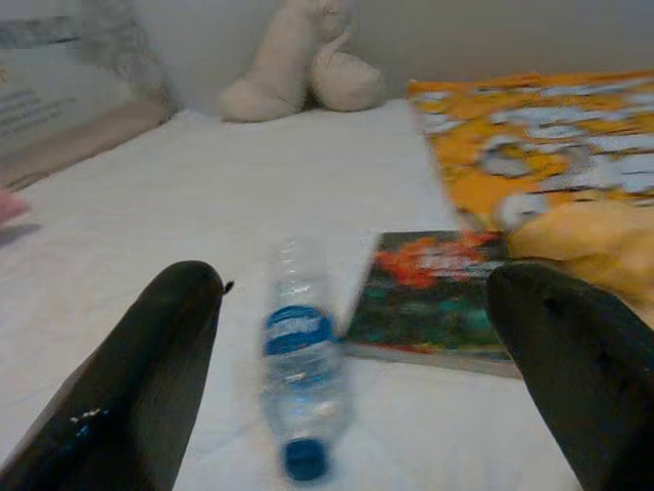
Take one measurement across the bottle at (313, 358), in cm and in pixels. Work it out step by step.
Actual span ≈ 5.6 cm
Edge pixels: (263, 364), (342, 356)
Apparent span = √((342 − 263)² + (364 − 356)²) = 79 px
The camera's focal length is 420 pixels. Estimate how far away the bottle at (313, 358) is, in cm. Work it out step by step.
Depth = focal length × actual span / apparent span = 420 × 5.6 / 79 = 29.8 cm
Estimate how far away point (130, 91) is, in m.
1.226
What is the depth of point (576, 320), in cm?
7.2
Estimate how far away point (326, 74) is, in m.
1.108
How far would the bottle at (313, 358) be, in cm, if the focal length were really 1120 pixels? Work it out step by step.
Depth = focal length × actual span / apparent span = 1120 × 5.6 / 79 = 79.4 cm
